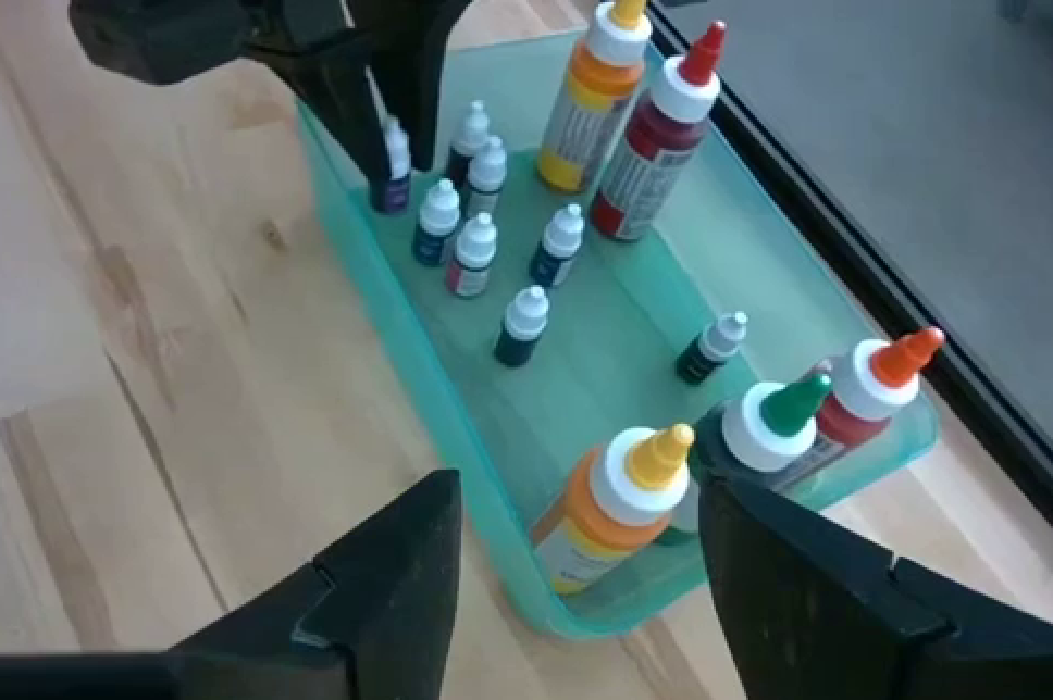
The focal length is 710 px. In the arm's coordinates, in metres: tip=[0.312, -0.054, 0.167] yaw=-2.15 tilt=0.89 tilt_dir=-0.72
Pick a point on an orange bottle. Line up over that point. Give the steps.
Orange bottle: at (625, 505)
Going straight down, the gripper lands at: (475, 675)
Offset right in the picture ~ 0.031 m
Offset up in the picture ~ 0.033 m
Picture right, in the arm's axes = (cos(yaw), sin(yaw)) = (cos(-2.15), sin(-2.15)) = (-0.547, -0.837)
Picture up, in the arm's axes = (-sin(yaw), cos(yaw)) = (0.837, -0.547)
Move = offset right * picture right + offset up * picture up = 0.031 * (-0.547, -0.837) + 0.033 * (0.837, -0.547) = (0.011, -0.044) m
Target = tip + move = (0.312, -0.054) + (0.011, -0.044) = (0.323, -0.098) m
Distance to move = sqrt(0.011**2 + (-0.044)**2) = 0.045 m
Lined up already (within 0.02 m)? 0.045 >= 0.02, so no
